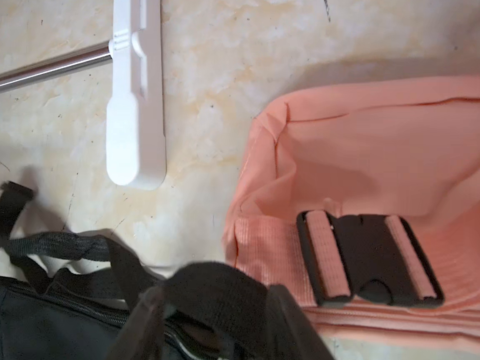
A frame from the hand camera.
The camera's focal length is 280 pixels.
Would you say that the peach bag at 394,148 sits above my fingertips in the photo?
Yes.
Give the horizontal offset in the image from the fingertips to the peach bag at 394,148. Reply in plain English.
Laterally, the peach bag at 394,148 lies away from the gripper tips by 11.9 centimetres to the right.
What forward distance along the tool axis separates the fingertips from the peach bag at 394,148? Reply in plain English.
Along the gripper's pointing direction, the peach bag at 394,148 lies ahead of the fingertips by 10.5 centimetres.
